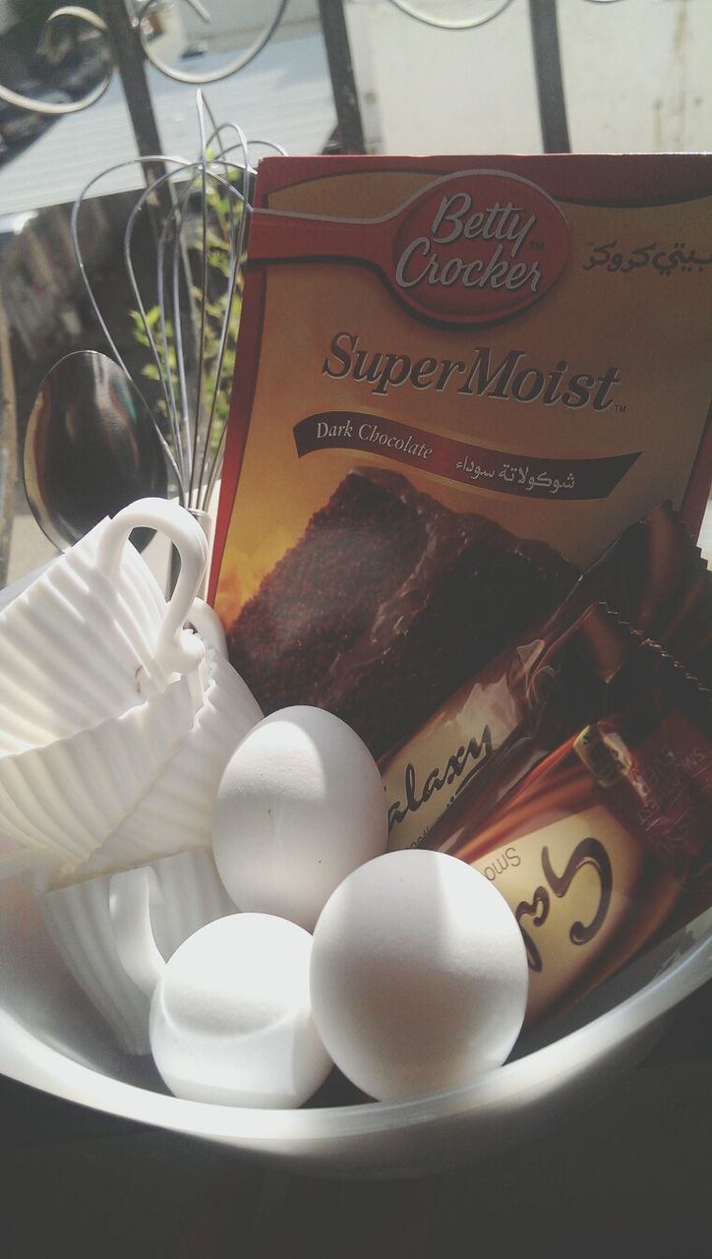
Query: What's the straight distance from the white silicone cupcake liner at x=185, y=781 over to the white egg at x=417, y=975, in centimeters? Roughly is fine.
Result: 9 centimeters
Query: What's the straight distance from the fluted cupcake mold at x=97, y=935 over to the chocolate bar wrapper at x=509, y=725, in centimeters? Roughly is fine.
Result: 11 centimeters
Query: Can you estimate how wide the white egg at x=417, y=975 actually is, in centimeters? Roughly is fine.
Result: 4 centimeters
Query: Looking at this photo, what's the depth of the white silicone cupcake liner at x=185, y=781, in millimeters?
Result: 336 millimeters
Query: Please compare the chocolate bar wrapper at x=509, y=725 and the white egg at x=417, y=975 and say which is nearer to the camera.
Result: the white egg
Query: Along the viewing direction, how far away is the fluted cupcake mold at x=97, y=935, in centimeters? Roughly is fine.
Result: 32 centimeters
